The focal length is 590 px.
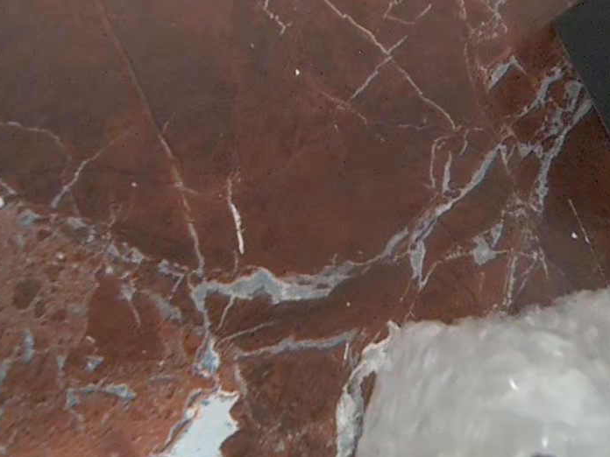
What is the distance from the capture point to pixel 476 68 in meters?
0.196

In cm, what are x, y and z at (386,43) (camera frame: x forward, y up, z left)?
(19.0, 5.8, -2.7)

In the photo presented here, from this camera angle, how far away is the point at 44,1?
6.72 inches

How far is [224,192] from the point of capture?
0.578 feet

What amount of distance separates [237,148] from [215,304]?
42mm

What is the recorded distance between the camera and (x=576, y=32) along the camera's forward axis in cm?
19.5

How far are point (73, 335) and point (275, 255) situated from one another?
0.183 ft

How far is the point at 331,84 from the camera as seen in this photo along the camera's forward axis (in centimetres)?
18.5

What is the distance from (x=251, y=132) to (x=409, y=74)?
0.184 feet

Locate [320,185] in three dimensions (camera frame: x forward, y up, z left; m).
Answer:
(0.182, 0.013, -0.006)

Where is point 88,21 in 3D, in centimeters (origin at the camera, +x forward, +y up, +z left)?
(17.3, 5.6, 6.1)

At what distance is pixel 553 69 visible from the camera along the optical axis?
0.664ft

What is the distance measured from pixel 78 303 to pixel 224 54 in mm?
77

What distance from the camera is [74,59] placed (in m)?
0.171

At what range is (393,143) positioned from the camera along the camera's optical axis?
18.7 cm

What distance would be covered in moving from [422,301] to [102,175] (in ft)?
0.328

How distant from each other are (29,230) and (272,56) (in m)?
0.081

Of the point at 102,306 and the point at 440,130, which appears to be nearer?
the point at 102,306

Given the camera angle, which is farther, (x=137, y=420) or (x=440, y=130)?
(x=440, y=130)

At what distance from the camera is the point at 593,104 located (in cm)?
20.3
